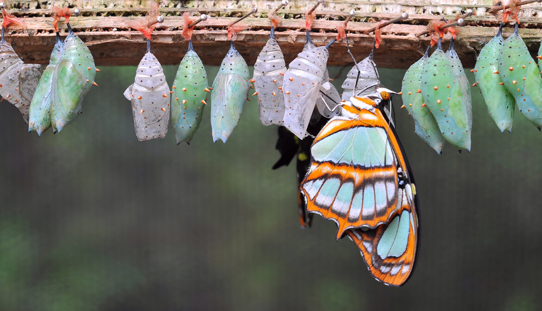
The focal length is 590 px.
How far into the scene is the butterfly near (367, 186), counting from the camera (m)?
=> Roughly 0.141 m from the viewpoint.
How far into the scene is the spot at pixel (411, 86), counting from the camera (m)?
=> Roughly 0.147 m from the viewpoint.
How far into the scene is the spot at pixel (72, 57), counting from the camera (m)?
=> Roughly 0.144 m from the viewpoint.
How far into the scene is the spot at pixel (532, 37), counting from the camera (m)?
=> Roughly 0.151 m from the viewpoint.
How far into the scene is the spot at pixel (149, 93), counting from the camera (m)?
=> Roughly 0.145 m from the viewpoint.
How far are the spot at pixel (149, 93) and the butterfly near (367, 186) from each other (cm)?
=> Approximately 5.8 cm.
